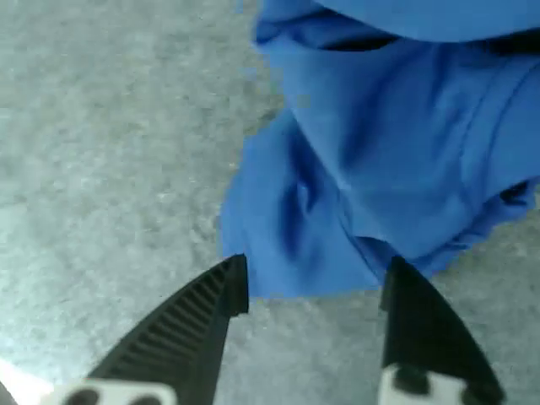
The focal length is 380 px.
From where the camera sits, does the spot at (358, 164) lie nearer than the spot at (296, 216)? True or false? true
From where the camera sits, does the spot at (411, 316) lie nearer than the spot at (400, 131)? True or false? true
From where the camera sits, does the spot at (339, 166) lie nearer than the spot at (425, 320)? True or false? false
Give me the direct distance from the spot at (411, 316) to the spot at (339, 166). (Unit: centimetres) Digits only. 5.3
Between the spot at (358, 164) and the spot at (400, 131), what's the distance, in centimetres? Digits only. 1.7
For this image, determine the depth of the spot at (526, 141). (Unit: centimetres) Digits only. 11.0
